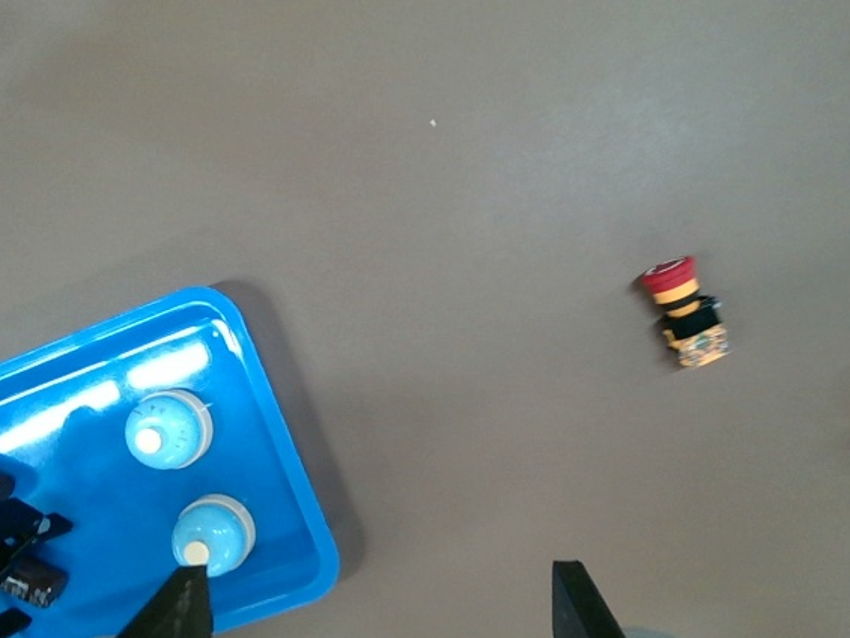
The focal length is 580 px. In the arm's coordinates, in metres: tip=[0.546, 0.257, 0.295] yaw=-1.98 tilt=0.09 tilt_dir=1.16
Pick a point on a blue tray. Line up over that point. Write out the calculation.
Blue tray: pixel (42, 416)
Where the gripper would land: (436, 393)
Error right in the picture ~ -0.328 m
Error up in the picture ~ -0.019 m
Picture right, in the arm's axes = (cos(yaw), sin(yaw)) = (cos(-1.98), sin(-1.98)) = (-0.398, -0.917)
Picture up, in the arm's axes = (-sin(yaw), cos(yaw)) = (0.917, -0.398)
Move = error right * picture right + error up * picture up = -0.328 * (-0.398, -0.917) + (-0.019) * (0.917, -0.398) = (0.113, 0.308) m
Goal = tip + move = (0.546, 0.257) + (0.113, 0.308) = (0.659, 0.565) m
Distance to move = sqrt(0.113**2 + 0.308**2) = 0.328 m
Lined up to begin with (within 0.02 m)? 0.328 >= 0.02, so no
